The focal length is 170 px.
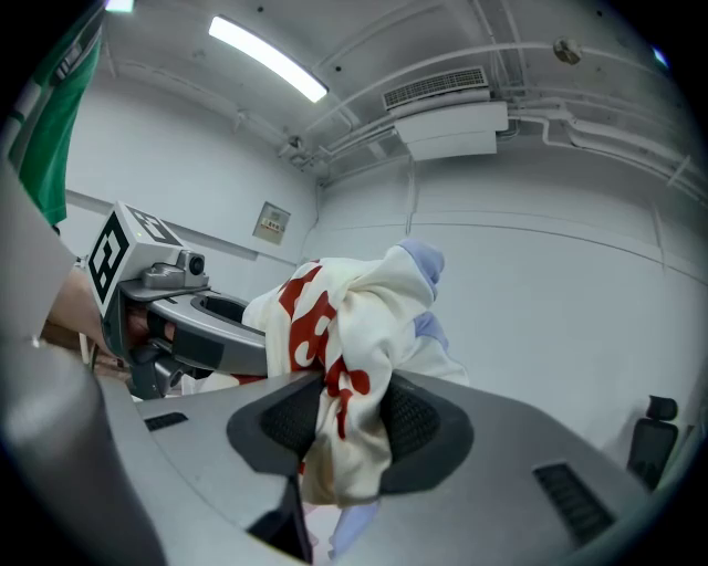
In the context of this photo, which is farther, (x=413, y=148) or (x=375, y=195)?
(x=375, y=195)

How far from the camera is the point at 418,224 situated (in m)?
1.606

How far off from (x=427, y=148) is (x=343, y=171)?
1568 millimetres

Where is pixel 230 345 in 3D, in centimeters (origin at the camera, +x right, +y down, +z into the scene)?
(-7.6, 3.6, 8.7)

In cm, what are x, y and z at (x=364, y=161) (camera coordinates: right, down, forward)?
(17.3, -191.9, 219.7)

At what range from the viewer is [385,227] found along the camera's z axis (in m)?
1.858

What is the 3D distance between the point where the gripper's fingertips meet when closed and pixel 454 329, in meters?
1.433

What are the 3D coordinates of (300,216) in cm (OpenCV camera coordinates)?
(-88.9, -120.1, 261.7)

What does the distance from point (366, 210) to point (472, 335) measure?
6.118 feet

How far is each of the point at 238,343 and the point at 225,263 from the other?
2.627m

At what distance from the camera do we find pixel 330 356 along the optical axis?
3.82 inches

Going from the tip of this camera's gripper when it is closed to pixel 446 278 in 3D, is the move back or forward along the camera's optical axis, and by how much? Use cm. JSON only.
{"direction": "forward", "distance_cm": 124.7}

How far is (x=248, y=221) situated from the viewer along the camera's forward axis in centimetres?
206.7

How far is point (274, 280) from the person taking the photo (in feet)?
8.459

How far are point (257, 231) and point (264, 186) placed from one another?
69.9 cm

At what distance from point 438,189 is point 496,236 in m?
0.787

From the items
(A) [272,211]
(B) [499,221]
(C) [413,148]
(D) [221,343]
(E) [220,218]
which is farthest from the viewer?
(A) [272,211]

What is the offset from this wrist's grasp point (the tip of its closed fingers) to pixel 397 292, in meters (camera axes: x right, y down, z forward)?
(0.036, -0.050, 0.000)

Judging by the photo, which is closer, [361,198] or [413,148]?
[413,148]

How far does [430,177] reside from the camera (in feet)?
5.230

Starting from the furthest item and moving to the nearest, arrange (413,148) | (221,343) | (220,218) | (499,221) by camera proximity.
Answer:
1. (220,218)
2. (413,148)
3. (499,221)
4. (221,343)

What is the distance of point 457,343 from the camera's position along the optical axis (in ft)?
3.914

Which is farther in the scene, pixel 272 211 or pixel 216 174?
pixel 272 211

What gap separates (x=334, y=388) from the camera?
0.093 m

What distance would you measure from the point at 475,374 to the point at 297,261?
2.797 meters

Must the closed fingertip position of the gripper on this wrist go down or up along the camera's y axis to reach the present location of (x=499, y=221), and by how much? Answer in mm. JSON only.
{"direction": "up", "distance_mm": 621}

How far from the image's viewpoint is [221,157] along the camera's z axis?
1.544 meters
